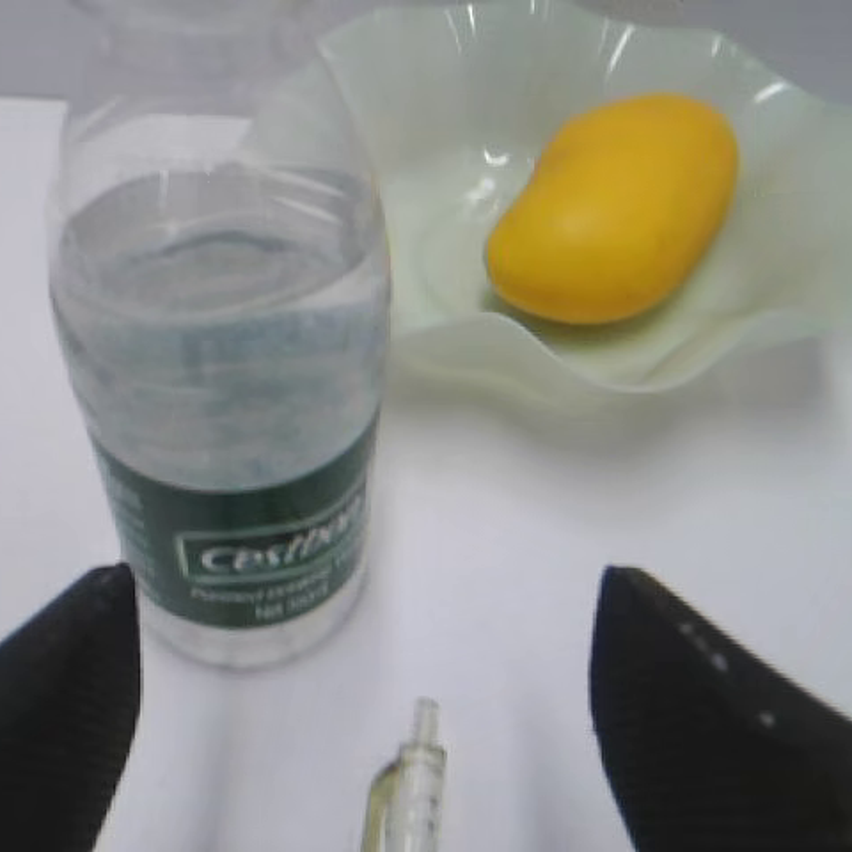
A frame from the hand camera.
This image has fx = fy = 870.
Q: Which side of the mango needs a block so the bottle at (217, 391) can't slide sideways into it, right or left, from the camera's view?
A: Left
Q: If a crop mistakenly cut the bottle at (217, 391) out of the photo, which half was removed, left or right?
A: Left
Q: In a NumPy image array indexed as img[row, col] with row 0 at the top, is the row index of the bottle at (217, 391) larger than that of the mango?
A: Yes
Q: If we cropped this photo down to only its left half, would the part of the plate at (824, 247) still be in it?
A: No
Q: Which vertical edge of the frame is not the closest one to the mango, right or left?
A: Left
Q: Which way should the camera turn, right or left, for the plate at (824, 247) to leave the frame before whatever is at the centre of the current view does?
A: Left
